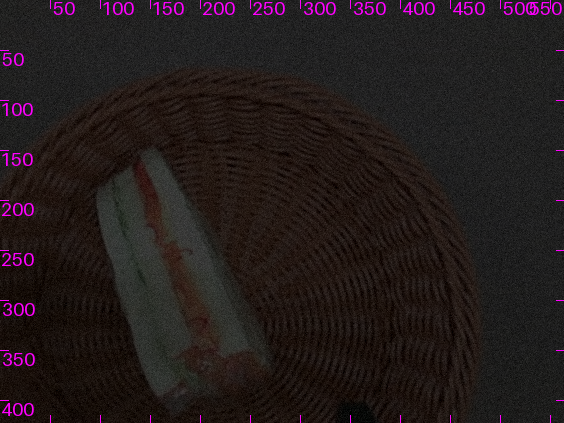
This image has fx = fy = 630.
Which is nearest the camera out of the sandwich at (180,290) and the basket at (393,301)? The sandwich, it seems.
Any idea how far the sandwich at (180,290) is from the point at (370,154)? That's roughly 13.0 cm.
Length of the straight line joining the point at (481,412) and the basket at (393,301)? Close to 9.8 cm.
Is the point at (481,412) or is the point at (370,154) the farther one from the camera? I think the point at (481,412).
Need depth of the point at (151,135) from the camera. The depth is 36.2 cm.
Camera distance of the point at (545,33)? Close to 42.0 cm.
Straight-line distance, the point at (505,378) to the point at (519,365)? About 1.3 cm.
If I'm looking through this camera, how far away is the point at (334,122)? Somewhere near 34.5 cm.
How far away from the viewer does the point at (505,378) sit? About 42.5 cm from the camera.
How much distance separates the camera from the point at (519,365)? Close to 42.6 cm.
